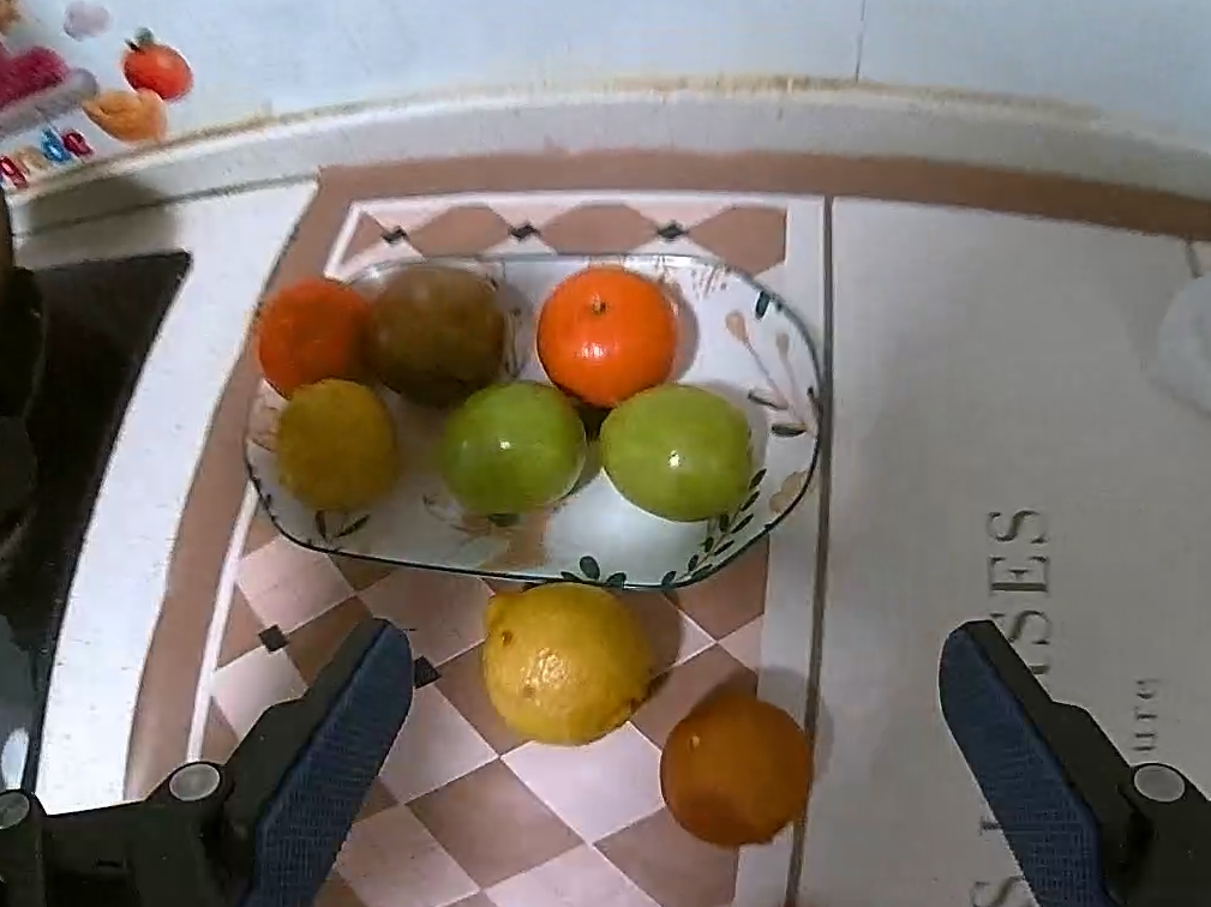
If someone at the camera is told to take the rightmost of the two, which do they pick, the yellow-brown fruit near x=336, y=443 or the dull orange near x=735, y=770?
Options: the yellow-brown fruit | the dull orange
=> the dull orange
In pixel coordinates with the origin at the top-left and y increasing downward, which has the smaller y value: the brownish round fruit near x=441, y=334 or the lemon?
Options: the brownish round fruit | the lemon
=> the brownish round fruit
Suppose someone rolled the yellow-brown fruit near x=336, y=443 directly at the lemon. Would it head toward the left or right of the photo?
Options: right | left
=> right
